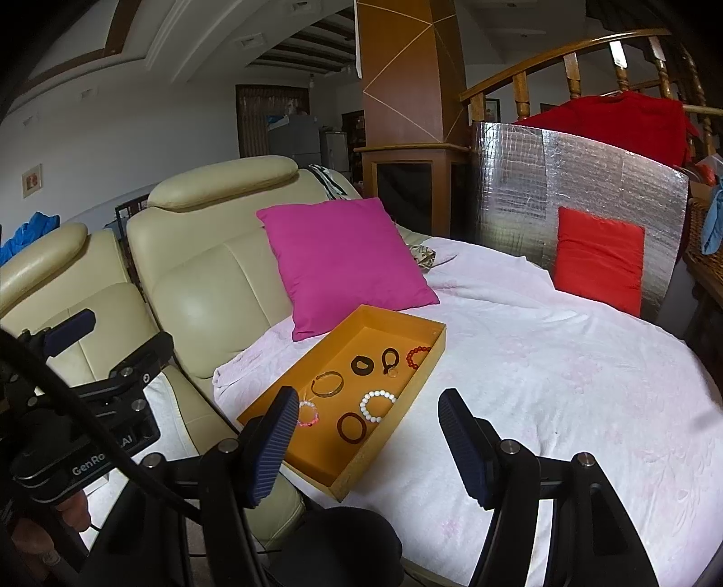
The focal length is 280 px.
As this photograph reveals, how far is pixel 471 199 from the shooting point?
1123 mm

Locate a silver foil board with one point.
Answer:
[587,166]

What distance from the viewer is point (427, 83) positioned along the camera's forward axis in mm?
773

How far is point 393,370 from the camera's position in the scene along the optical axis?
50.7 cm

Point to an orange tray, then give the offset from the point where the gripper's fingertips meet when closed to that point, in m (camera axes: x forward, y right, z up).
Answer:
(361, 323), offset (0.490, -0.009, 0.024)

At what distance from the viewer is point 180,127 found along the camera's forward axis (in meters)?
2.600

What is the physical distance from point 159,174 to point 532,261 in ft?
14.063

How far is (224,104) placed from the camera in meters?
2.957

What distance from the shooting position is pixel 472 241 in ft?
4.020

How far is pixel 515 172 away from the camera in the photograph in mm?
928

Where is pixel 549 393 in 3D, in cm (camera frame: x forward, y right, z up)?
(41.7, 33.8, -13.8)

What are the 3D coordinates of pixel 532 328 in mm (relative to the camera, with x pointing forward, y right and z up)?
(592, 407, -27)

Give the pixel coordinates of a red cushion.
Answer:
(598, 259)

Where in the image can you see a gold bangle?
(326, 384)

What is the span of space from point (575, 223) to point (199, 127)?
4.554 m

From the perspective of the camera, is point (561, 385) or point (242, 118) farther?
point (242, 118)

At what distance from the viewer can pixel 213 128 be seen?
118.06 inches

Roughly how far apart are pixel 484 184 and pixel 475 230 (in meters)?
0.230

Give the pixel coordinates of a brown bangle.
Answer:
(351, 427)

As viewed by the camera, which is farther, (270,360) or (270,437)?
(270,360)

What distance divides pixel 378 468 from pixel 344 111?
6121 millimetres

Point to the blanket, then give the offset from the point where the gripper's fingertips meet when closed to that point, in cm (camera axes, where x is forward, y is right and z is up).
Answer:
(564, 384), offset (29.4, 38.1, -9.2)

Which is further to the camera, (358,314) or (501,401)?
(358,314)
